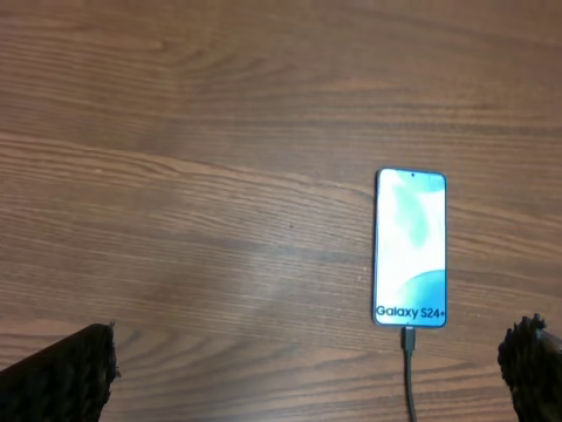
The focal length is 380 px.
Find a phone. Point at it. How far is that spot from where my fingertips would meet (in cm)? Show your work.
Where the fingertips would meet: at (294, 346), depth ≈ 9.5 cm
Phone: at (410, 305), depth ≈ 37.3 cm
Ahead = object depth − fingertip depth = 37.3 − 9.5 = 27.8 cm
Right of the fingertips ≈ 11.1 cm
Down from the fingertips ≈ 5.8 cm
Total distance = √(ahead² + right² + down²) = √(27.8² + 11.1² + 5.8²) = 30.5 cm
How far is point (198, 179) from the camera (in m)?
0.37
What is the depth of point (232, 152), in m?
0.38
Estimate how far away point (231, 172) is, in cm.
37.6
